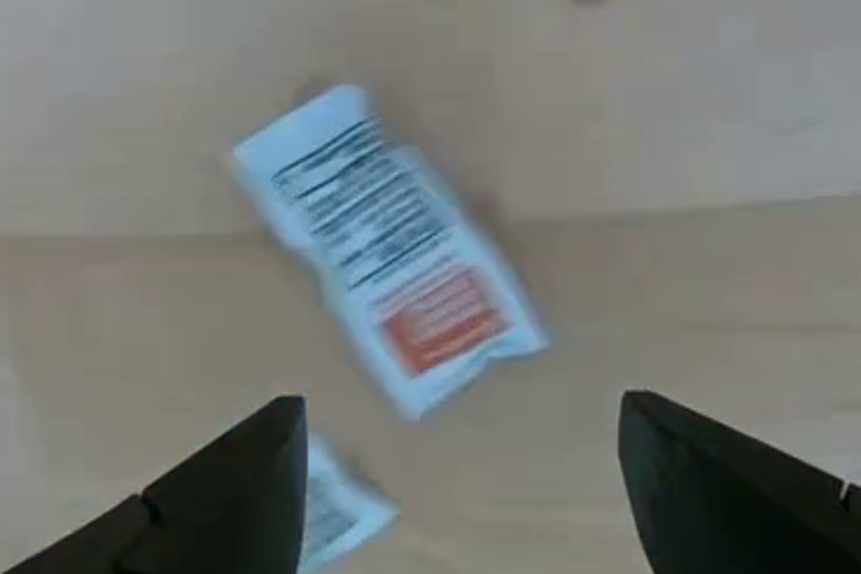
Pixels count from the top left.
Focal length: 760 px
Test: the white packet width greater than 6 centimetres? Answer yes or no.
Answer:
No
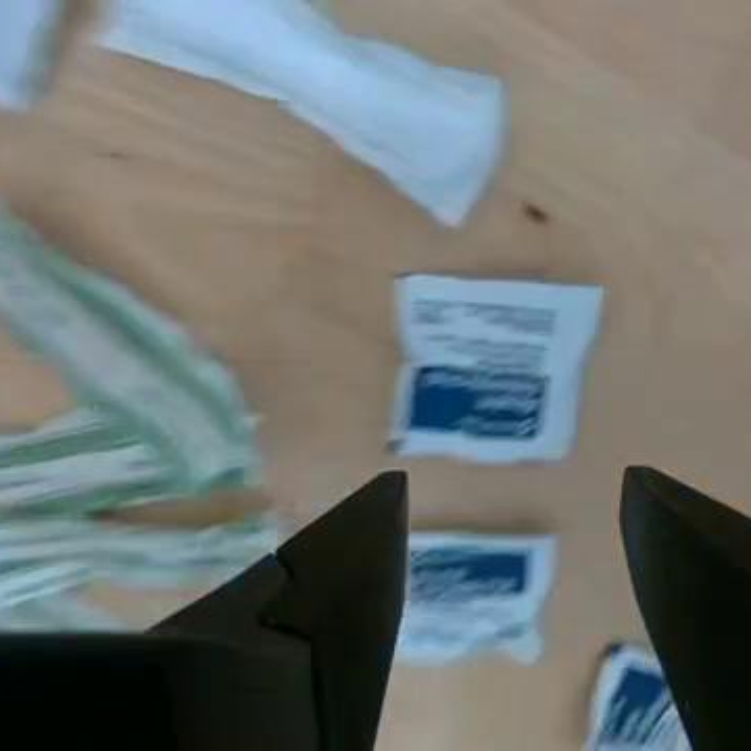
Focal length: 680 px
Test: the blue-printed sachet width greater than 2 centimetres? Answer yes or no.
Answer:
Yes
